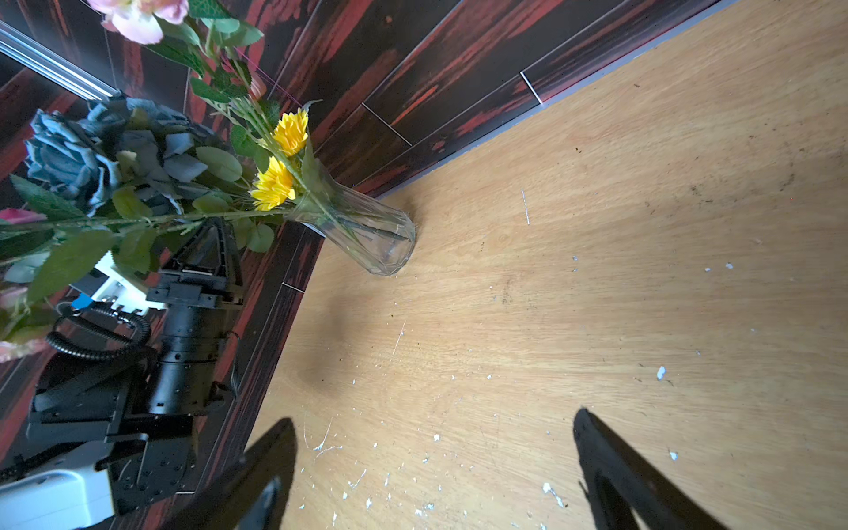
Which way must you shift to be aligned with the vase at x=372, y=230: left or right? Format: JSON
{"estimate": "left"}
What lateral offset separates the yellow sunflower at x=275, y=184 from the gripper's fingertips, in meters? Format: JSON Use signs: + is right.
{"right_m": -0.196}
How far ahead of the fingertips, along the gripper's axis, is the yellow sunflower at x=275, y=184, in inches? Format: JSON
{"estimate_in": 12.1}
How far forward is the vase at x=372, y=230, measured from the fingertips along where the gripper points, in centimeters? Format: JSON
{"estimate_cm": 35.2}
